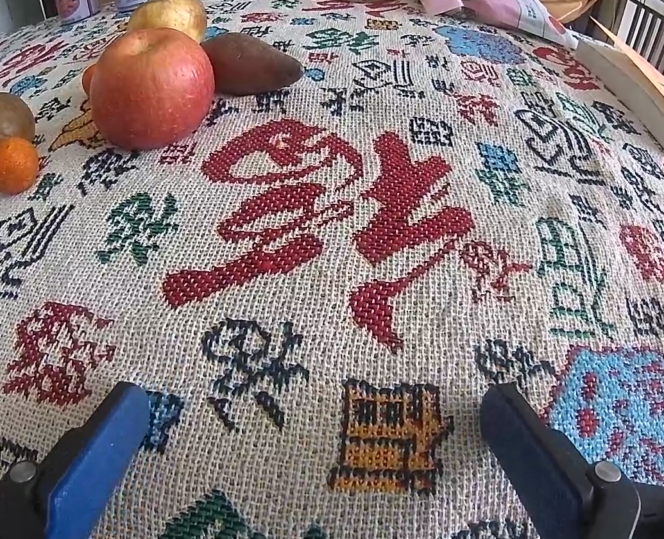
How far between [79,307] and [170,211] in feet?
0.184

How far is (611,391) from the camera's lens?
0.111 metres

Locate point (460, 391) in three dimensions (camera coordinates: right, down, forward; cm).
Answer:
(4.0, 3.8, 11.3)

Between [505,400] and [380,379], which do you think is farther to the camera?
[380,379]

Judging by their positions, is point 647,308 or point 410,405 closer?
point 410,405

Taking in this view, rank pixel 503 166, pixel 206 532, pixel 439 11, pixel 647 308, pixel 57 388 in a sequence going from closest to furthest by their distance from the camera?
1. pixel 206 532
2. pixel 57 388
3. pixel 647 308
4. pixel 503 166
5. pixel 439 11

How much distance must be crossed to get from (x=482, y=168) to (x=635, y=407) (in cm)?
13.2

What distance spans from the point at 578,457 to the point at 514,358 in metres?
0.058

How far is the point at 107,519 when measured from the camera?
82 mm

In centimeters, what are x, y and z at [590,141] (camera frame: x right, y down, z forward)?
(16.1, -7.9, 19.8)

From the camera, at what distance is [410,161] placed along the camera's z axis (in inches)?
7.21

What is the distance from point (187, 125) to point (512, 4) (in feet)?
1.264

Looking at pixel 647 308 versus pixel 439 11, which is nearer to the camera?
pixel 647 308

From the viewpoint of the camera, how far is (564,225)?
16.1cm

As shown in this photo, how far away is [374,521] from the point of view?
89 millimetres

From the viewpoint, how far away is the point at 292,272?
140 millimetres

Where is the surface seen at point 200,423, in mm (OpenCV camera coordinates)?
(-38, 45, 105)

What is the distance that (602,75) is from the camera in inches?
11.82

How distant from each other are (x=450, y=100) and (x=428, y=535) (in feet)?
0.692

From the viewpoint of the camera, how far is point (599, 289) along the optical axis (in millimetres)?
141

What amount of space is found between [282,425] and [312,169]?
0.374 ft

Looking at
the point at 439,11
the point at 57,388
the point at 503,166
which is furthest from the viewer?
the point at 439,11

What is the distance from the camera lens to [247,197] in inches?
6.42
